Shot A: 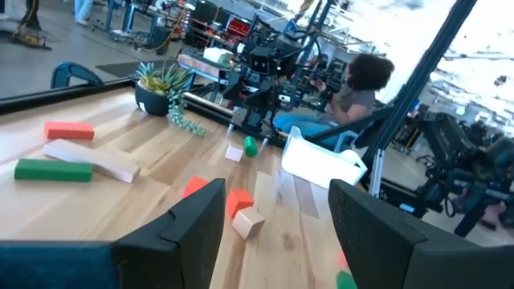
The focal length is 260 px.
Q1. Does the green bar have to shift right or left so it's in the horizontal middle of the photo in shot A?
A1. right

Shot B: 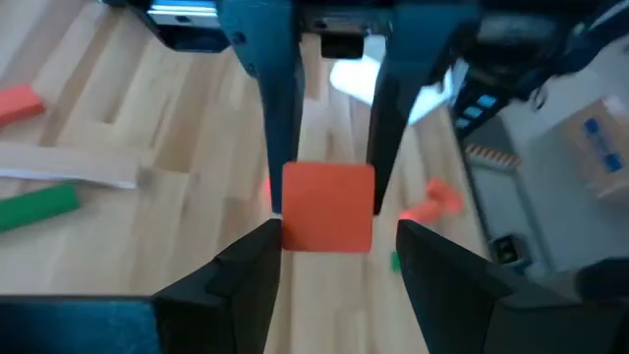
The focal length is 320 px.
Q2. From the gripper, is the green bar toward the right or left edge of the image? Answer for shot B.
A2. left

